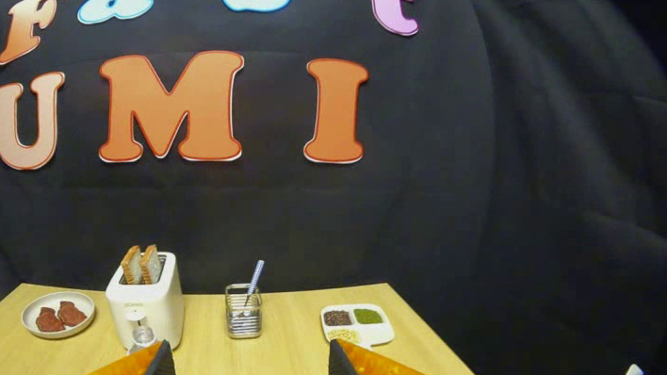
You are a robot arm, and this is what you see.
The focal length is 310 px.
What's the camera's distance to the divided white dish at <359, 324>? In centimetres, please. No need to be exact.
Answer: 59 cm
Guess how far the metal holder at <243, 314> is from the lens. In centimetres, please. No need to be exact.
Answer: 55 cm
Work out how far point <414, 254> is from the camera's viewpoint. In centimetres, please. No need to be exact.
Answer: 85 cm
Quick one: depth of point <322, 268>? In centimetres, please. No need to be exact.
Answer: 79 cm
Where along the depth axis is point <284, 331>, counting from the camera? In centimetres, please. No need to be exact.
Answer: 57 cm
